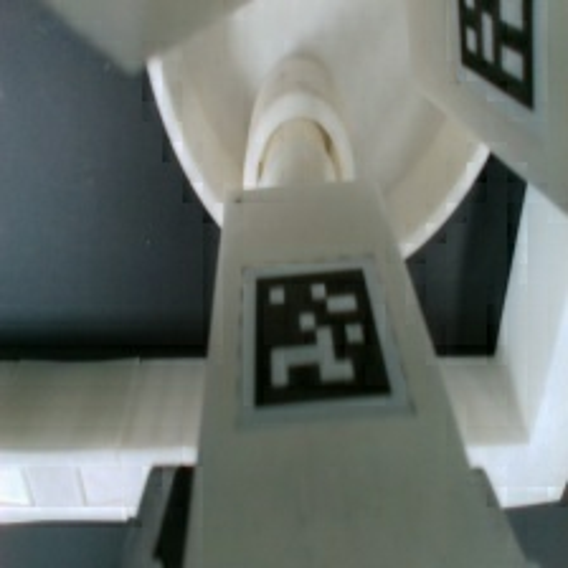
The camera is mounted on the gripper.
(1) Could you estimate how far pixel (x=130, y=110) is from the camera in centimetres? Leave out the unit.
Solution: 14.0
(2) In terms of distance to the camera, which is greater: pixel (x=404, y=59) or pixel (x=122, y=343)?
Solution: pixel (x=122, y=343)
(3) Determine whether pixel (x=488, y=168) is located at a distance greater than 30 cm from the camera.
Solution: No.
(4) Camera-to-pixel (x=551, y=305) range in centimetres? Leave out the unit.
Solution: 13.7
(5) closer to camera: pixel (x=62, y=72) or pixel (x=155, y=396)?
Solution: pixel (x=62, y=72)
